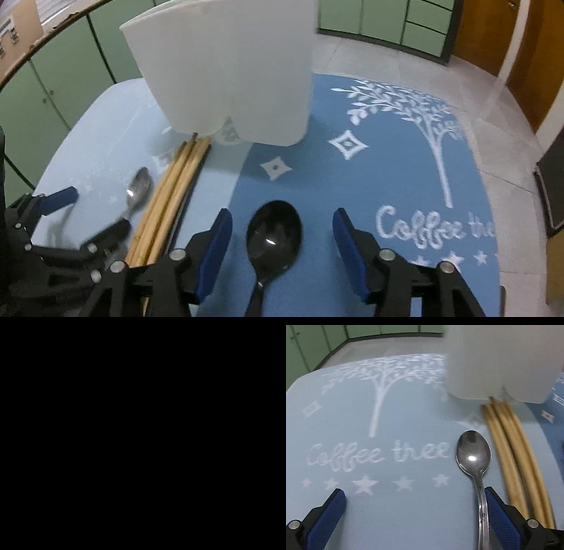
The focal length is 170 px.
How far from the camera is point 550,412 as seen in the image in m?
0.166

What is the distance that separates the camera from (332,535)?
0.293 ft

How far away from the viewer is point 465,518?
101 mm

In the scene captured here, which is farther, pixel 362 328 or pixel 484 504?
pixel 362 328

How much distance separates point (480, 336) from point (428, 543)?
160 millimetres

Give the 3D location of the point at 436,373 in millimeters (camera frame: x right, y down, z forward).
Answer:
(16, -83, 204)

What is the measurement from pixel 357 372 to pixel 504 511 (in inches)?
9.28

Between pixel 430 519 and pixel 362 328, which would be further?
pixel 362 328

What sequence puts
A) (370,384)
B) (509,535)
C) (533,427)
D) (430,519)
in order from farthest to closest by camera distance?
(370,384), (533,427), (430,519), (509,535)

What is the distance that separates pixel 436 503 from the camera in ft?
0.354

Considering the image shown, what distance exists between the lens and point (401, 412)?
160 millimetres

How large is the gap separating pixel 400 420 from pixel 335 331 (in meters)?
2.013

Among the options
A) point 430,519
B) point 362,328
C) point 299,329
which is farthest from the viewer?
point 362,328

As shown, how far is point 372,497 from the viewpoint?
0.360 ft

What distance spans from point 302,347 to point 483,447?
162.4 centimetres

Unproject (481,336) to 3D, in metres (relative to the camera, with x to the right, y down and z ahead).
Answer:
(0.048, -0.084, 0.114)

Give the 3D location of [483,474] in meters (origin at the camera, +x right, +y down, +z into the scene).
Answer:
(0.046, 0.028, 0.121)

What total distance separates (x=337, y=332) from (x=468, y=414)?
2.076m

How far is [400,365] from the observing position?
218 mm

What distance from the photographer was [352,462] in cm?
12.7

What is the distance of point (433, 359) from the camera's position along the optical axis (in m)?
0.228

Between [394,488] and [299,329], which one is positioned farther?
[299,329]

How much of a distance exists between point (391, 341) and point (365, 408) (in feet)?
5.910
